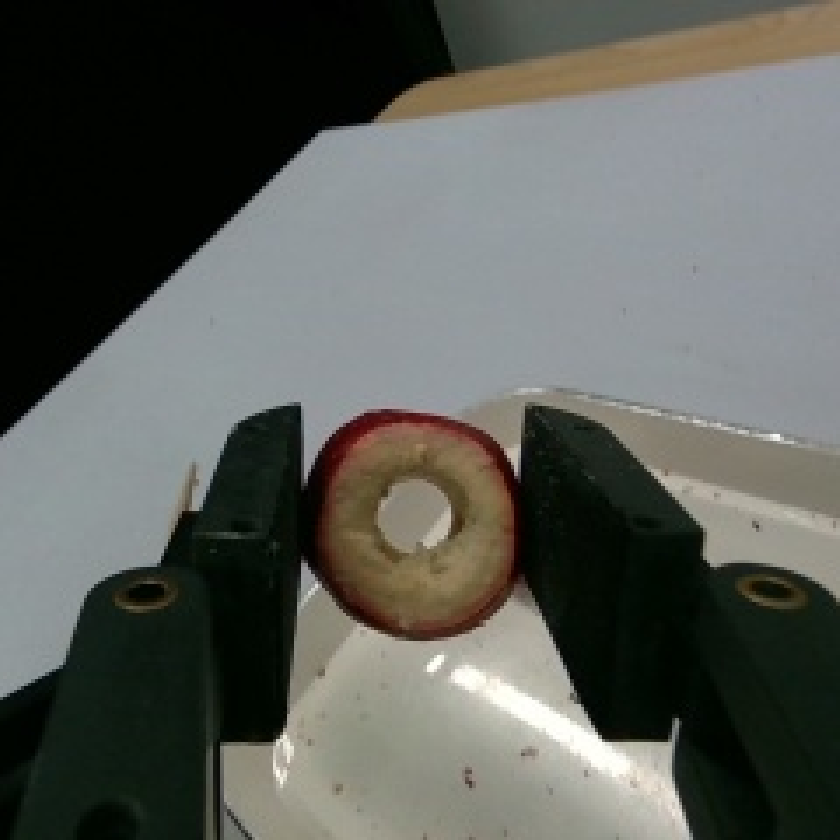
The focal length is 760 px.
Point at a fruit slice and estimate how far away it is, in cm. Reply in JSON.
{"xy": [425, 589], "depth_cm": 7.9}
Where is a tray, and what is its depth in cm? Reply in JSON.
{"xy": [439, 743], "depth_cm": 19.0}
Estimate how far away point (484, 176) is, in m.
0.40
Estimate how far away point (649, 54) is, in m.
0.43
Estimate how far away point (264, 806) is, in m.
0.20
